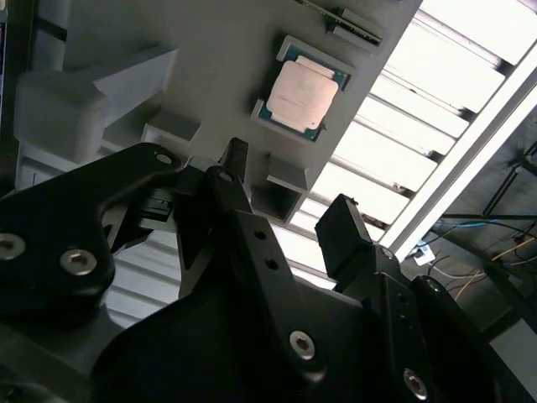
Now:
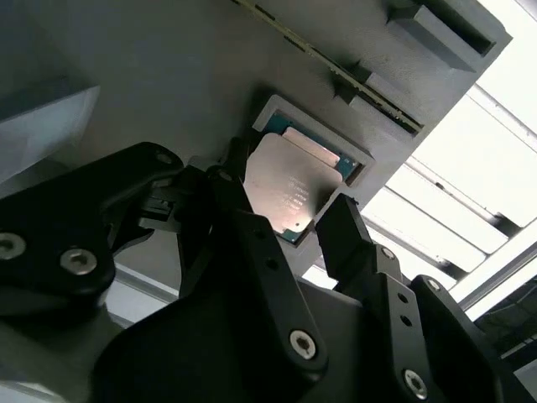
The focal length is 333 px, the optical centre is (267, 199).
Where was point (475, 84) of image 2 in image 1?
[419, 9]
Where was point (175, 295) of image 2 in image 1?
hidden
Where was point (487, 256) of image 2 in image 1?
[457, 141]
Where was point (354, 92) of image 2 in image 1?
[336, 24]
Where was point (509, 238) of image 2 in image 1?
[471, 124]
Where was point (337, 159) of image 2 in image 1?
[333, 73]
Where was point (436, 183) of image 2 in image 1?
[410, 89]
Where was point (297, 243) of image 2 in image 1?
[315, 139]
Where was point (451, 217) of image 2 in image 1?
[424, 113]
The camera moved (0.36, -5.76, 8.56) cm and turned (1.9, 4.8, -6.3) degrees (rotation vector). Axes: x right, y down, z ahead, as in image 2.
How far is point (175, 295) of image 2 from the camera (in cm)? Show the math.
Match in image 1: hidden, so can't triangulate
Depth ≈ 21.8 cm
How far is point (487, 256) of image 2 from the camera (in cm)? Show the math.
Match in image 1: (457, 141)
Lens distortion: small
Without the rotation = (457, 141) rotated by (-1.9, -4.8, 6.3) degrees = (425, 173)
Shift in y = 173 - 256 = -83 px
Pixels from centre = 173 - 199 = -26 px
Depth = (focal length * move down - pixels from centre * move ahead) / shift = (333 * (-5.76) - (-26) * 8.56) / (-83) = (-1918.08 - (-222.56)) / (-83) = -1695.52 / (-83) = 20.4 cm
